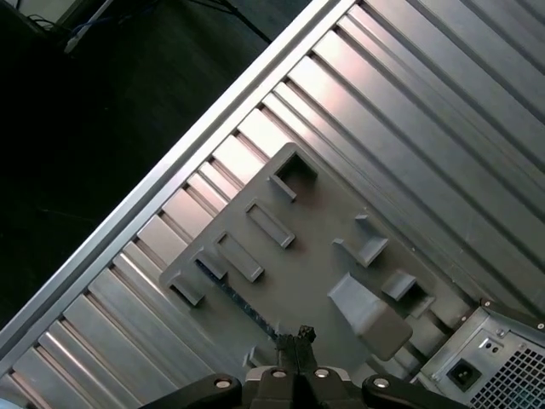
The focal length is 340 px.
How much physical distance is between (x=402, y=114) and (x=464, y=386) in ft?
0.892

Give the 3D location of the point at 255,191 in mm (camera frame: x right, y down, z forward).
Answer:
(-17, -19, 357)

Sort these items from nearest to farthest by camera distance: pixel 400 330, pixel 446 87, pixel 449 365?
pixel 400 330
pixel 449 365
pixel 446 87

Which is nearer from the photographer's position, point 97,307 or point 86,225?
point 97,307

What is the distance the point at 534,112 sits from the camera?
14.11 inches

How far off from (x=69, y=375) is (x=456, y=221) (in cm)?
45.0

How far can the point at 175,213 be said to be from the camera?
0.365 meters

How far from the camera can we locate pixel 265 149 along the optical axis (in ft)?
1.196

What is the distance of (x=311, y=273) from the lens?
0.353 meters

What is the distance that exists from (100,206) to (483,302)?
1165 millimetres

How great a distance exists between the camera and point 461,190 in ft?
1.177

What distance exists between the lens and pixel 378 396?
0.106m

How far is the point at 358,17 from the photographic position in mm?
368

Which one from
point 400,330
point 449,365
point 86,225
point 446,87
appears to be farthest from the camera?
point 86,225

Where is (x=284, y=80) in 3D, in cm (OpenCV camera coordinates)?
(1.5, -14.0, 36.8)

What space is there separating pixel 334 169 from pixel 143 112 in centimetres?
101.9

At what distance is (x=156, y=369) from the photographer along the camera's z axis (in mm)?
359

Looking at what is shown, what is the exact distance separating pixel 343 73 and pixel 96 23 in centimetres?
95.2

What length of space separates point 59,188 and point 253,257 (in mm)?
1112

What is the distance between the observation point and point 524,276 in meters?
0.355

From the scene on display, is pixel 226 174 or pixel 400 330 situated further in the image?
pixel 226 174

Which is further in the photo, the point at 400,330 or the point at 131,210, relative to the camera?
the point at 131,210

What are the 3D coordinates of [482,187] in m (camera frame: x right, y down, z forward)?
(0.226, -0.023, 0.358)
